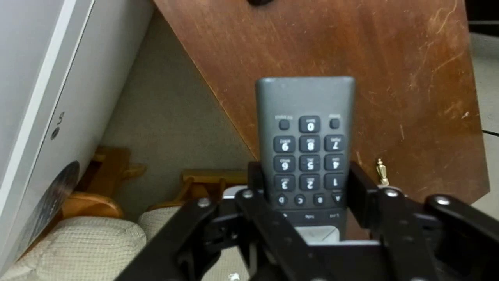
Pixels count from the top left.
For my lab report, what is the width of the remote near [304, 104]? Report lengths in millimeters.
46 mm
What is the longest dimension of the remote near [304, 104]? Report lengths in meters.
0.079 m
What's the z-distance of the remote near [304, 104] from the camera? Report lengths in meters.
0.143 m
